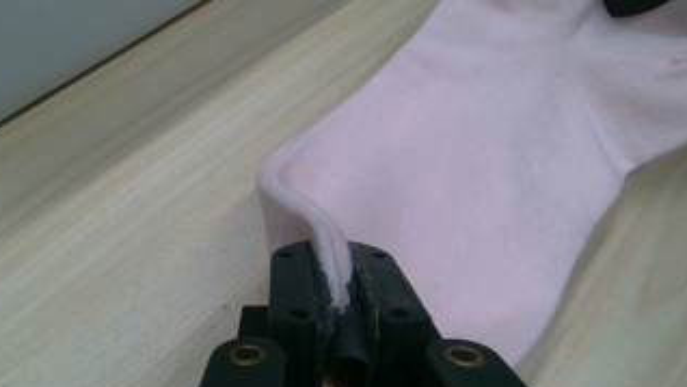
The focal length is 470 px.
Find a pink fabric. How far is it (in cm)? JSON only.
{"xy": [461, 169], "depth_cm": 13.4}
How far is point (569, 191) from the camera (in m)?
0.134
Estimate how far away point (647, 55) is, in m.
0.144
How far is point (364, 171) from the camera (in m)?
0.131
